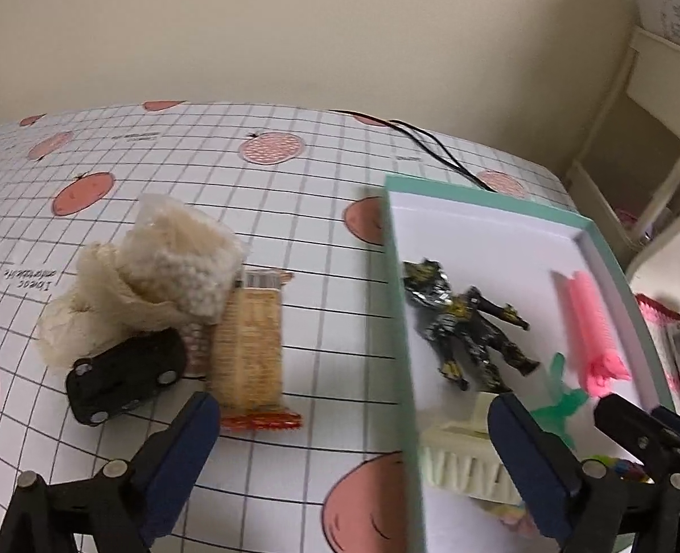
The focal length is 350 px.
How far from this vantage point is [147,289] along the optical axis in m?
0.159

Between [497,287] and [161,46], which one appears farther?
[161,46]

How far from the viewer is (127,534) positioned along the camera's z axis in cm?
4.3

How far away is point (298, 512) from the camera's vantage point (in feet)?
0.458

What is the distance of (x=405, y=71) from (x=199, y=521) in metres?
0.528

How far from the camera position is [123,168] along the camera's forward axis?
292mm

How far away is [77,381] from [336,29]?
1.572 ft

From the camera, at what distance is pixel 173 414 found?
16.1 centimetres

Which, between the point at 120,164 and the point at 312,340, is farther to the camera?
the point at 120,164

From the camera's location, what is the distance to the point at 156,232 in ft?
0.563

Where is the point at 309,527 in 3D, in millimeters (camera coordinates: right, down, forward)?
(-16, 119, 135)

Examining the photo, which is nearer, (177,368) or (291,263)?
(177,368)

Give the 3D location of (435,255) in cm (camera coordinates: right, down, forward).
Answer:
(7.3, -1.6, 26.0)

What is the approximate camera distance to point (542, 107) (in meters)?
0.428

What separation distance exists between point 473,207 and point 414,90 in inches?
10.17

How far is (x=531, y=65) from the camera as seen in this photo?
15.11 inches

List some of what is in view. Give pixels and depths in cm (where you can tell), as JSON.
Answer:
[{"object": "black toy car", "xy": [126, 376], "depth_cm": 14.6}, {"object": "teal-rimmed white tray", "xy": [413, 478], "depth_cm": 13.8}, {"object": "pink hair roller", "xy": [590, 330], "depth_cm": 21.2}, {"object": "black cable", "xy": [458, 167]}, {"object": "snack bar", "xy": [248, 353], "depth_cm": 16.7}, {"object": "cotton-swab bag", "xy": [183, 256], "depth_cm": 16.7}]

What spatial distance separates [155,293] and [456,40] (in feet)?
1.546
